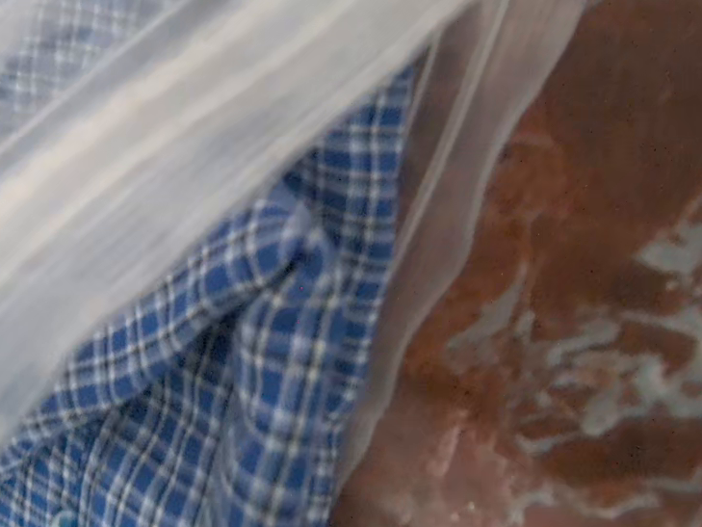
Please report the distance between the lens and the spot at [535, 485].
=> 13.7 centimetres
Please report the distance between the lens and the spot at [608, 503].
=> 13.6 centimetres
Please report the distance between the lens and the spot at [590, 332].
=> 13.3 centimetres
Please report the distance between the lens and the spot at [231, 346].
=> 11.6 centimetres
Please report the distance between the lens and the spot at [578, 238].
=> 13.2 centimetres
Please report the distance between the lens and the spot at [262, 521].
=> 9.8 centimetres
